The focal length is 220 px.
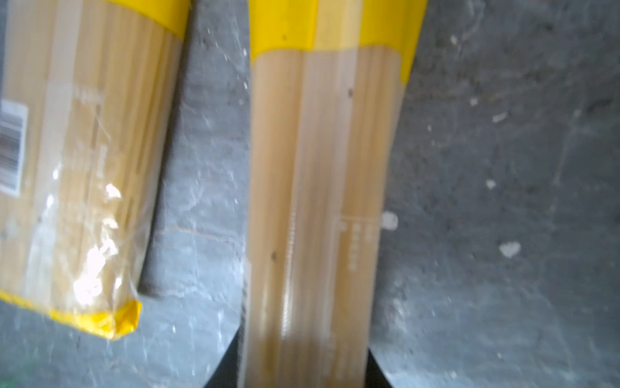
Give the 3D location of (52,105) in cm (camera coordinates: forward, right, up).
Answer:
(9.3, -10.5, 3.6)

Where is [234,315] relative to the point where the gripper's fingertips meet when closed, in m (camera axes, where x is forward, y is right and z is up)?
(0.024, -0.033, -0.012)

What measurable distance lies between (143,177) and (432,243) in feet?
0.450

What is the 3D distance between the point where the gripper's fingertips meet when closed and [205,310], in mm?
58

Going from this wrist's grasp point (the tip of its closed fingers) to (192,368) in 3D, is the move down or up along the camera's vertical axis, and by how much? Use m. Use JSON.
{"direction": "down", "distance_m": 0.045}

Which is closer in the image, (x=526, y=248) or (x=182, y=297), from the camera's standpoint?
(x=526, y=248)

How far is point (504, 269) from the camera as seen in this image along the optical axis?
3.71 inches

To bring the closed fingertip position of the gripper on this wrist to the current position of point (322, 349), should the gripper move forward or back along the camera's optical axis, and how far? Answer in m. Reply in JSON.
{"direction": "back", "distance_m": 0.046}

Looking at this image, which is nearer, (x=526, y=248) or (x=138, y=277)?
(x=526, y=248)

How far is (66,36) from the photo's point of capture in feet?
0.296

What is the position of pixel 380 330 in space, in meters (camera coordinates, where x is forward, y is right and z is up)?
(0.105, 0.041, -0.062)

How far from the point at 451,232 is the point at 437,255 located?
1.1 cm

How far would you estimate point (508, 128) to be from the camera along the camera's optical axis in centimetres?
9.0

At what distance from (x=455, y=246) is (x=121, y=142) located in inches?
6.03

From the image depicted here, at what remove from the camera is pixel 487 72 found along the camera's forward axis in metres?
0.090

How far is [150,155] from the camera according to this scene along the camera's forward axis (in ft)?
0.338

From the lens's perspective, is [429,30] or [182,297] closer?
[429,30]

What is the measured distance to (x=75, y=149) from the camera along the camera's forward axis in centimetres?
9.3

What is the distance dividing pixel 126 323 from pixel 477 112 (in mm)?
191

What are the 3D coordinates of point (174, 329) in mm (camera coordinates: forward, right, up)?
(126, -71, -74)

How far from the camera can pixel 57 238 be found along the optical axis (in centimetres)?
9.8

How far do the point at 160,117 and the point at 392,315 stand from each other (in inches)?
5.58

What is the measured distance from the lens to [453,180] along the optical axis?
0.312ft

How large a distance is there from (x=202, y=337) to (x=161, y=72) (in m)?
0.130

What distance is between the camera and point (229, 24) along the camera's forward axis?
106 mm
